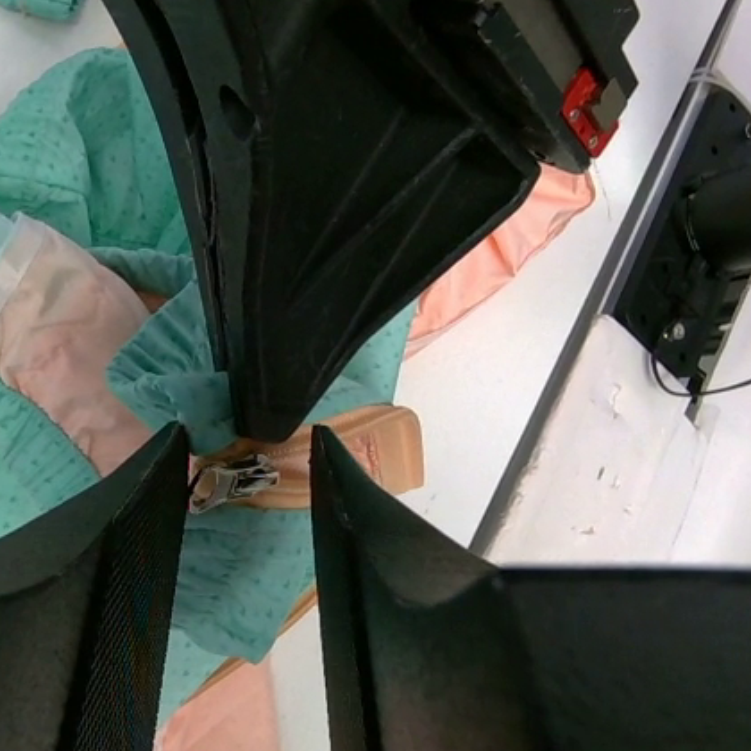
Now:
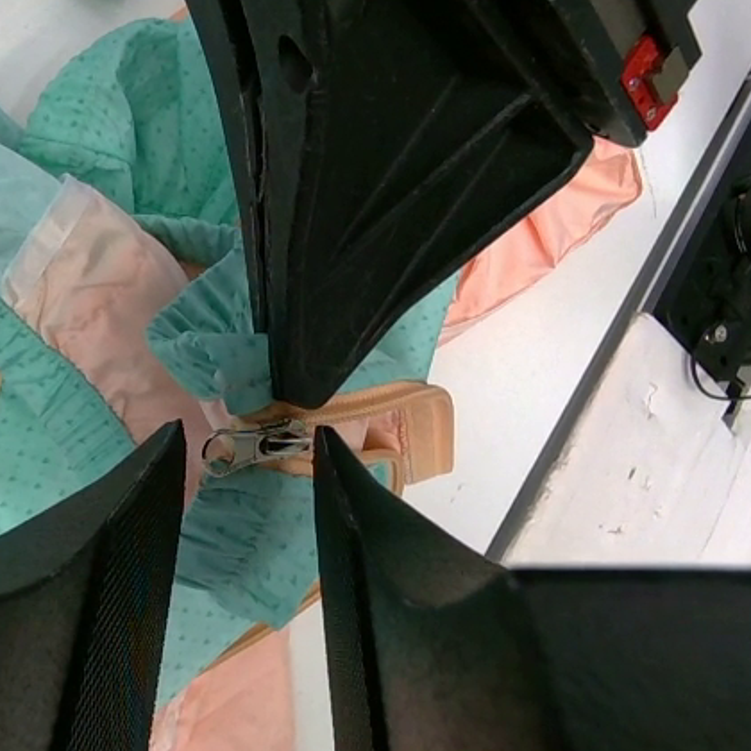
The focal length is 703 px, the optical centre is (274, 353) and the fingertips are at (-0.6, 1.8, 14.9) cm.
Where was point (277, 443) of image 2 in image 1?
[245, 479]
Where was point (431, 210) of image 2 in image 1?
[385, 241]
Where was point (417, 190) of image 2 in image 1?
[369, 224]
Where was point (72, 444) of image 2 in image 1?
[38, 484]
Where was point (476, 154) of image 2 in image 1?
[425, 186]
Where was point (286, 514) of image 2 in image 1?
[258, 548]
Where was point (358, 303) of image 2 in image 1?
[317, 337]
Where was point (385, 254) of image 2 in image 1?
[339, 290]
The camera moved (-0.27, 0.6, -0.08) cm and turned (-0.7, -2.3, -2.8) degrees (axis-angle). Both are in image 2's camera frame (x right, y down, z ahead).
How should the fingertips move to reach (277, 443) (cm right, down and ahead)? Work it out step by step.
Match in image 1: (245, 479)
Lens distortion: small
Corrected for the turn = (245, 479) rotated by (0.7, 2.3, 2.8) degrees = (267, 469)
Parallax in y = 469 - 443 = 26 px
Pixels from centre = 469 - 353 = 116 px
Depth = (focal length * move down - pixels from centre * move ahead) / parallax = (703 * 0.6 - 116 * (-0.08)) / 26 = (421.8 - (-9.28)) / 26 = 431.08 / 26 = 16.6 cm
Right of the camera = (x - centre x) * depth / focal length = (277 - 274) * 16.6 / 703 = 0.1 cm
Down from the camera = (y - centre y) * depth / focal length = (443 - 353) * 16.6 / 703 = 2.1 cm
From the fingertips = (right, down, depth) - fingertips = (0.1, 2.1, 16.6) - (-0.6, 1.8, 14.9) = (0.7, 0.3, 1.7) cm
Is that point where the fingertips would close? maybe
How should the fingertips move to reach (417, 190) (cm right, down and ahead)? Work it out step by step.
Match in image 1: (369, 224)
Lens distortion: small
Corrected for the turn = (369, 224) rotated by (0.7, 2.3, 2.8) degrees = (405, 220)
Parallax in y = 220 - 190 = 30 px
Pixels from centre = 220 - 353 = -133 px
Depth = (focal length * move down - pixels from centre * move ahead) / parallax = (703 * 0.6 - (-133) * (-0.08)) / 30 = (421.8 - 10.64) / 30 = 411.16 / 30 = 13.7 cm
Right of the camera = (x - centre x) * depth / focal length = (417 - 274) * 13.7 / 703 = 2.8 cm
Down from the camera = (y - centre y) * depth / focal length = (190 - 353) * 13.7 / 703 = -3.2 cm
From the fingertips = (right, down, depth) - fingertips = (2.8, -3.2, 13.7) - (-0.6, 1.8, 14.9) = (3.4, -5.0, -1.2) cm
Is that point where the fingertips would close? no
